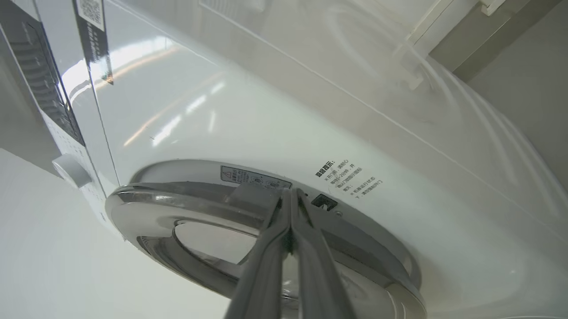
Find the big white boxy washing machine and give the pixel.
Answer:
[266,111]

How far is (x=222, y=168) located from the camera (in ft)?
0.55
